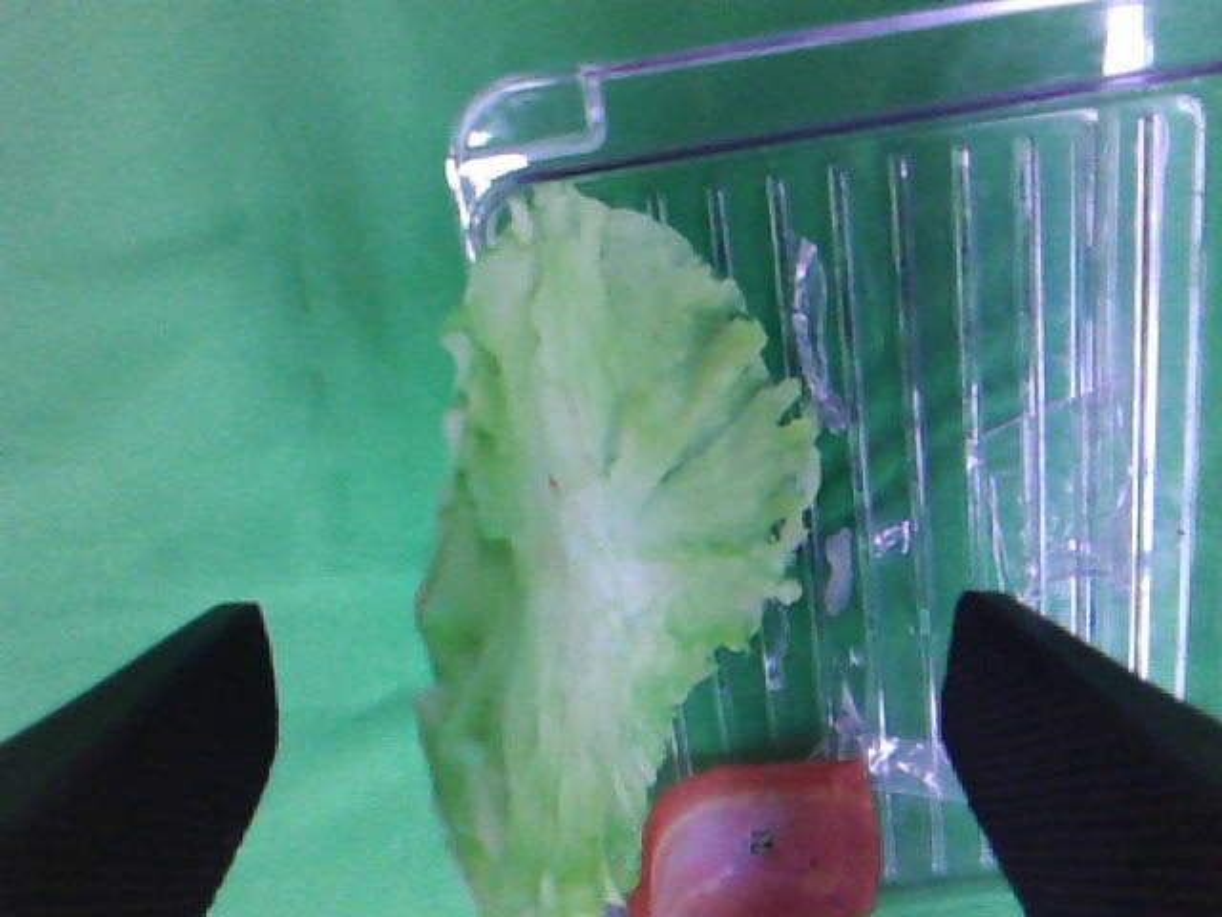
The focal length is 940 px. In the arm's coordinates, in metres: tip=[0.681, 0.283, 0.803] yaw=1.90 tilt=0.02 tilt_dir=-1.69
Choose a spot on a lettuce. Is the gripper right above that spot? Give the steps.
Lettuce: at (611, 575)
Going straight down, the gripper lands at: (608, 502)
Gap right in the picture ≈ 0.000 m
Gap up in the picture ≈ -0.015 m
Picture right, in the arm's axes = (cos(yaw), sin(yaw)) = (cos(1.90), sin(1.90)) = (-0.323, 0.946)
Picture up, in the arm's axes = (-sin(yaw), cos(yaw)) = (-0.946, -0.323)
Move = gap right × picture right + gap up × picture up = 0.000 × (-0.323, 0.946) + (-0.015) × (-0.946, -0.323) = (0.014, 0.005) m
Target = tip + move = (0.681, 0.283) + (0.014, 0.005) = (0.695, 0.288) m
Distance to move = √(0.014² + 0.005²) = 0.015 m
Lined up (within 0.02 m)? 0.015 < 0.02, so yes
